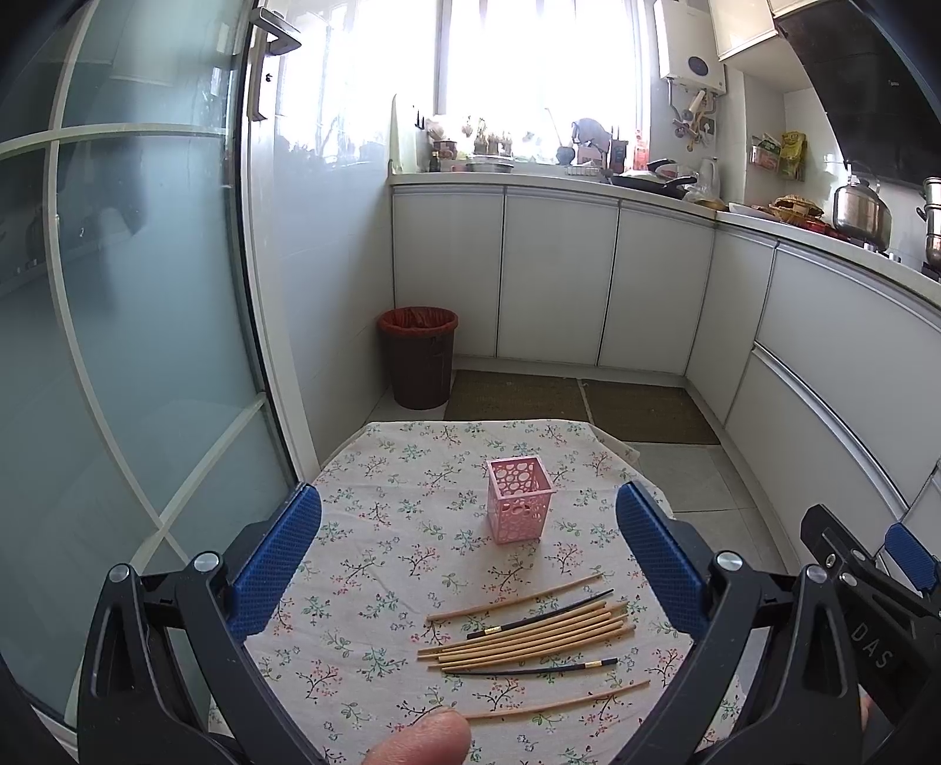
Prompt: Find the depth of the cream cotton tablecloth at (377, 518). [centimeters] Leave out the unit.
Response: 51.2

Prompt: Find the depth of the thin bamboo chopsticks. [centimeters] Leave out the unit.
Response: 34.6

Prompt: Find the depth of the pale pink square plastic holder. [centimeters] Leave out the unit.
Response: 43.8

Prompt: Find the depth of the dark brown round bin. [centimeters] Leave out the unit.
Response: 113.5

Prompt: Find the depth of the flat cabinet doors. [centimeters] Leave out the unit.
Response: 123.0

